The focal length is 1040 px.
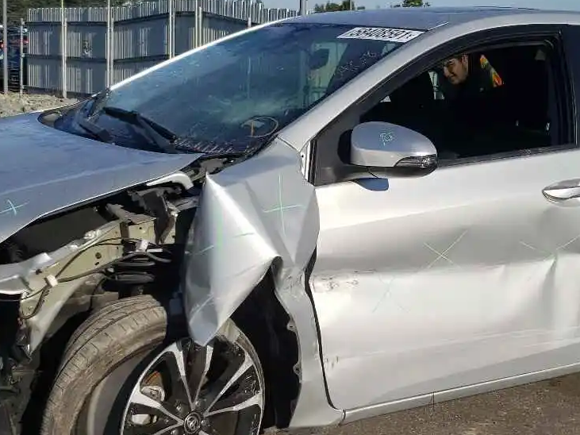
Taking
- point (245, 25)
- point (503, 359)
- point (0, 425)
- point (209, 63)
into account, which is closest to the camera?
point (0, 425)

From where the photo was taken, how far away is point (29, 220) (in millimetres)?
3245

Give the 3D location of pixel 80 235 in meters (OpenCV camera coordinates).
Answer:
(-0.69, 0.06, 3.45)

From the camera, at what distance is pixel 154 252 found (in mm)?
3533

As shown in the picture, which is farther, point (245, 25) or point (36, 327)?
point (245, 25)

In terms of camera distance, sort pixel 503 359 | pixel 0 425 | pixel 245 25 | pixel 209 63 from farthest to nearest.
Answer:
pixel 245 25 → pixel 209 63 → pixel 503 359 → pixel 0 425

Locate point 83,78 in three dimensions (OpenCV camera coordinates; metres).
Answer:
(-4.18, -2.83, 21.25)

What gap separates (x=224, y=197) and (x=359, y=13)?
1687 mm

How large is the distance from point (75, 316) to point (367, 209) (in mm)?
1062

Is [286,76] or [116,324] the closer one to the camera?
[116,324]

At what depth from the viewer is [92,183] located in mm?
3449

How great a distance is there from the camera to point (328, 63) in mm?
4096

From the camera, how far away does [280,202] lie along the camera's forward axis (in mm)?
3423

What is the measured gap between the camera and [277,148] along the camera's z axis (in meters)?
3.60

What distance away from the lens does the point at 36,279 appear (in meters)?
3.31

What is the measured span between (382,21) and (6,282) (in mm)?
2026

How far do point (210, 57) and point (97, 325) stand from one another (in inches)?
70.3

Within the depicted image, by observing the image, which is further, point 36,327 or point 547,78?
point 547,78

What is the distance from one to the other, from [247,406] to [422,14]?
6.23ft

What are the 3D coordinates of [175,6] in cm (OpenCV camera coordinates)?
(-188, -348, 1726)

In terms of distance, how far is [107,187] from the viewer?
11.2 ft

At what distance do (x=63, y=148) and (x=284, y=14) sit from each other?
35.4 feet

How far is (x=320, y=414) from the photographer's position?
3.68m
